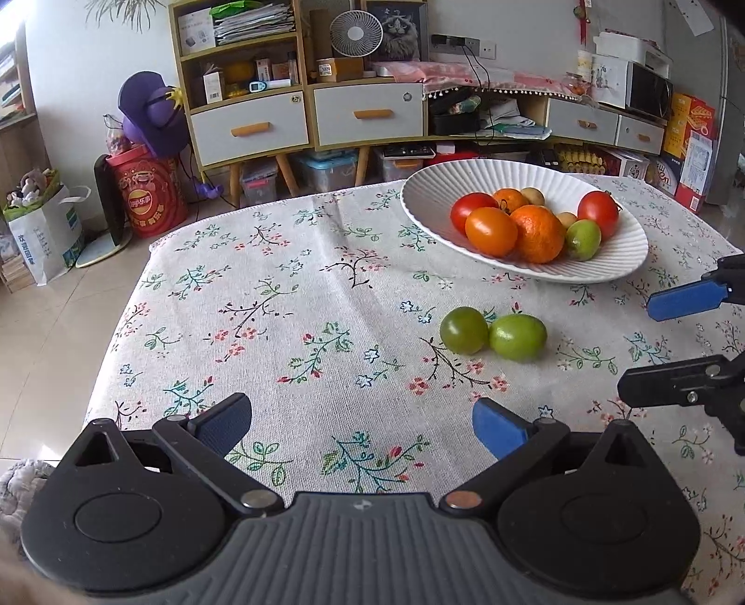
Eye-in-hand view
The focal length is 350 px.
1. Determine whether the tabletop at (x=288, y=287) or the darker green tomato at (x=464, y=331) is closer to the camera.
The nearer one is the darker green tomato.
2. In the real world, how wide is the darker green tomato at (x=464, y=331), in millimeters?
I'd say 27 mm.
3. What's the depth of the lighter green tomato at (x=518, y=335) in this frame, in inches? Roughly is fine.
Looks like 7 in.
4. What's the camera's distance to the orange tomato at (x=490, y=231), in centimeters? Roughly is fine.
Somewhere near 20 cm.
